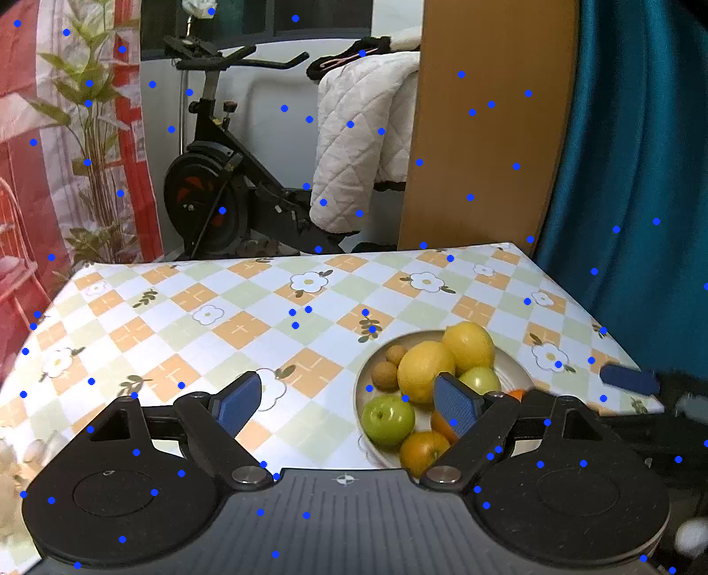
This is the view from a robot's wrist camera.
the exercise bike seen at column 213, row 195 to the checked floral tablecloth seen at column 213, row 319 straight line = 0.956 meters
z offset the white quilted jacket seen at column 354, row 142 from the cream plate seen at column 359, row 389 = 0.455 meters
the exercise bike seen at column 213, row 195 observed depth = 1.194 meters
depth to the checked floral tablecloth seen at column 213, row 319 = 0.419 meters
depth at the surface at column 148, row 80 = 1.044 meters
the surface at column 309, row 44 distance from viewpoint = 1.025 meters
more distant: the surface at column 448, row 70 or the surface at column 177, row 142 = The surface at column 177, row 142
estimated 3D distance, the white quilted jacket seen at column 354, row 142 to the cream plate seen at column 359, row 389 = 0.666 meters
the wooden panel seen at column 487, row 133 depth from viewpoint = 0.563 meters
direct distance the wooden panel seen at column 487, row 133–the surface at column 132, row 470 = 0.712 meters
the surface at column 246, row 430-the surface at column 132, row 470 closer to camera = The surface at column 132, row 470
